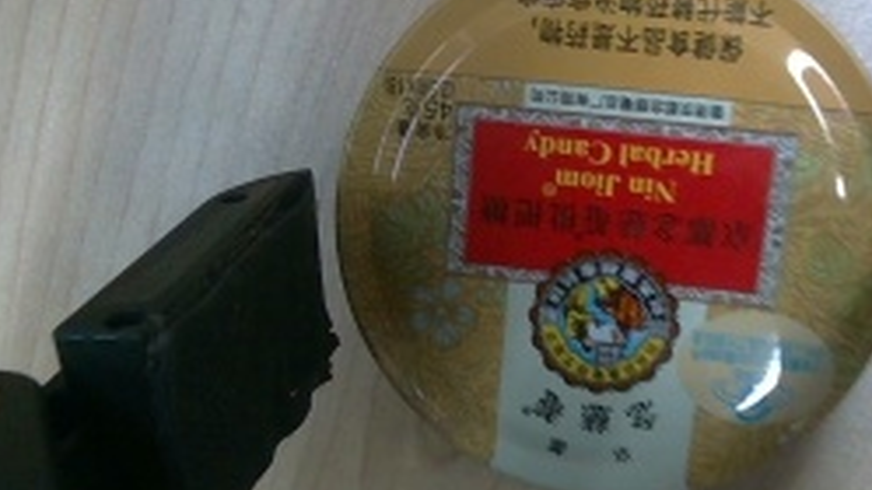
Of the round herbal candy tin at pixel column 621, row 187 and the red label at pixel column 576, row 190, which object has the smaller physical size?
the red label

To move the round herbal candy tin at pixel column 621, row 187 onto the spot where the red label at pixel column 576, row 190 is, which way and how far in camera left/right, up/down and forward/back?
left: 0.006 meters / down: 0.000 meters / forward: 0.000 meters

